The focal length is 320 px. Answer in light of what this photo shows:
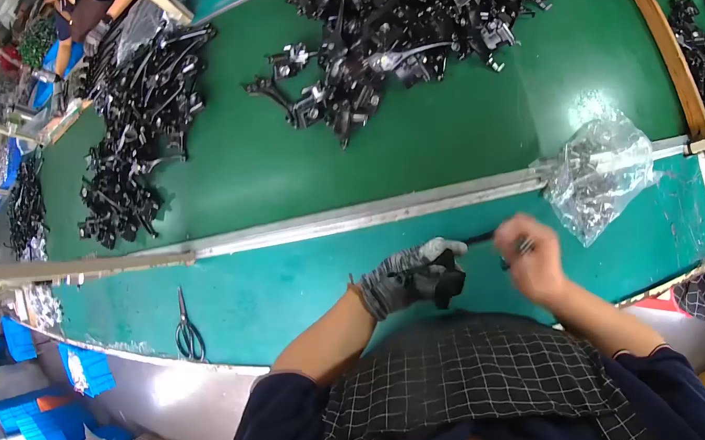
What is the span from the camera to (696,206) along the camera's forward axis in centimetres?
39.3

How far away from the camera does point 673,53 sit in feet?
1.18

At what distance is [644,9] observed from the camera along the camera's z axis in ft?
1.28

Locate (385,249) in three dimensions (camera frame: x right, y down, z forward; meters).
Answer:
(0.059, 0.053, 0.581)

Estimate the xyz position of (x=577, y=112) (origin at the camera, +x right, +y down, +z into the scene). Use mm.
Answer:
(431, -207, 484)

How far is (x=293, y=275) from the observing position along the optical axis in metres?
0.64

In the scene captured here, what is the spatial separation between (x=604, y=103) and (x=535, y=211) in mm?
284

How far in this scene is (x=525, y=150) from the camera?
51.9 cm

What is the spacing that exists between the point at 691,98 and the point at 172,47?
53.14 inches

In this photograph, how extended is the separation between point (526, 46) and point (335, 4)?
1.319ft

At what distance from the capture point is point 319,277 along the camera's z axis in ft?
2.06

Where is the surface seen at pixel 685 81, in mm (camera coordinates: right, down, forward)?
(713, -299, 359)

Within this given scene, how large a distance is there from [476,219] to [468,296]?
0.16 meters

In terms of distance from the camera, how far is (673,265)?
41.3cm

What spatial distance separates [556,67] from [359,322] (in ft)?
1.95

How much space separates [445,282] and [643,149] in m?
0.41

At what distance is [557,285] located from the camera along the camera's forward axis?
0.28 m

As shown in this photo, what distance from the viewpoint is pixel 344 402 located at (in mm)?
231
